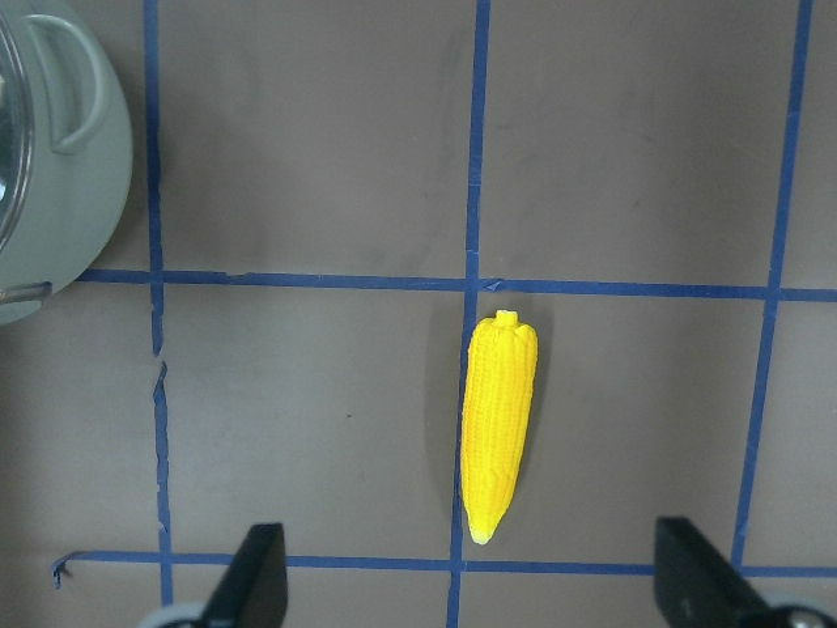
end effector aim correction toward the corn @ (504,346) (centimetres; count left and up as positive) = -4, 1
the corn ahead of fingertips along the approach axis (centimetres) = 27
